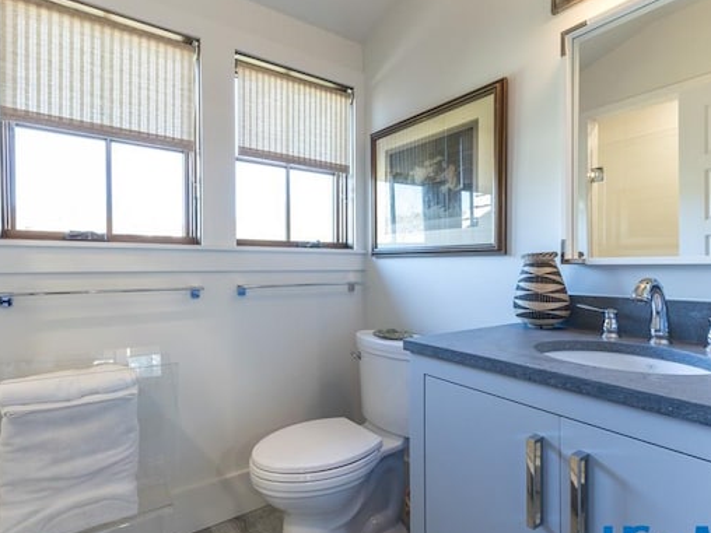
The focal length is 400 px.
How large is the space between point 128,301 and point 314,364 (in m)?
0.94

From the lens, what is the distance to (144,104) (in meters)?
1.57

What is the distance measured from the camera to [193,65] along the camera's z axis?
1.69 meters

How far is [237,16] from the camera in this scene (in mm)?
1794

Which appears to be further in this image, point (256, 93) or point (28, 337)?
point (256, 93)

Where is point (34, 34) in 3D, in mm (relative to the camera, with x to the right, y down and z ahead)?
(-1154, -833, 1346)

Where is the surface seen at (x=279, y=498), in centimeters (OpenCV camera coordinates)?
(-25, 76, 127)

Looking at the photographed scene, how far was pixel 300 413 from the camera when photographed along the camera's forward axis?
198 centimetres

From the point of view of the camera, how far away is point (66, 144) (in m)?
1.44

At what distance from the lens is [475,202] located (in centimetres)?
166

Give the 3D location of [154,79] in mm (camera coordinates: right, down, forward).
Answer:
(-838, -779, 1597)

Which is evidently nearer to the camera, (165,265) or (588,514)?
(588,514)

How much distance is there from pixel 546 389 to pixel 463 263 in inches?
34.5

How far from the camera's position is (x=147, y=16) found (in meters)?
1.55

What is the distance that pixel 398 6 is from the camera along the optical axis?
1999 millimetres

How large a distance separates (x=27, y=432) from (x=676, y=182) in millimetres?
2005

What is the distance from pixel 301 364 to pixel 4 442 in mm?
1177

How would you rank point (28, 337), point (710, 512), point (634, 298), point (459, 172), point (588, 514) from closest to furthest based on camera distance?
point (710, 512)
point (588, 514)
point (634, 298)
point (28, 337)
point (459, 172)

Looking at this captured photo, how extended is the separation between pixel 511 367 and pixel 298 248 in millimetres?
1289

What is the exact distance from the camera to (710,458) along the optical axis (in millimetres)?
676

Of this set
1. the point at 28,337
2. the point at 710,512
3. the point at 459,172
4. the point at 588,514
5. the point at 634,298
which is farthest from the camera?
the point at 459,172

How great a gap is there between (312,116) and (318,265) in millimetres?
782

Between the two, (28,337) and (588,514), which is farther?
(28,337)
